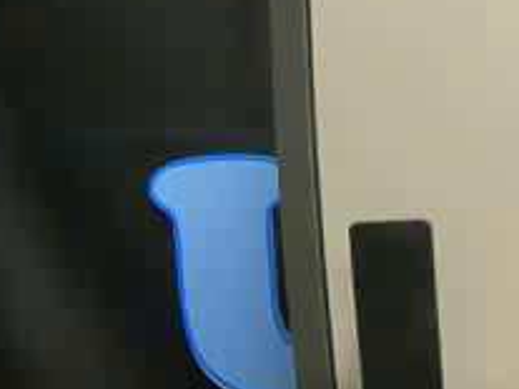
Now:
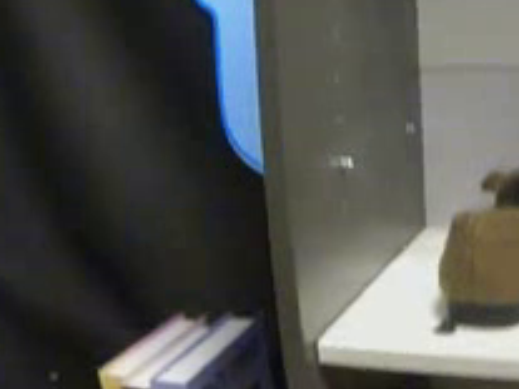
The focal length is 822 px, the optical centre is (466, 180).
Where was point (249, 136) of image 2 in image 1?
[213, 344]
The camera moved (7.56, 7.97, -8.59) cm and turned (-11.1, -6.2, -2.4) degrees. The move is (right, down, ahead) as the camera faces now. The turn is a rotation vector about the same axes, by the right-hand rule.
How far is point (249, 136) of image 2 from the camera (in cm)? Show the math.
Match in image 1: (213, 344)
Lens distortion: too large to triangulate
Depth by eye ≈ 90.4 cm
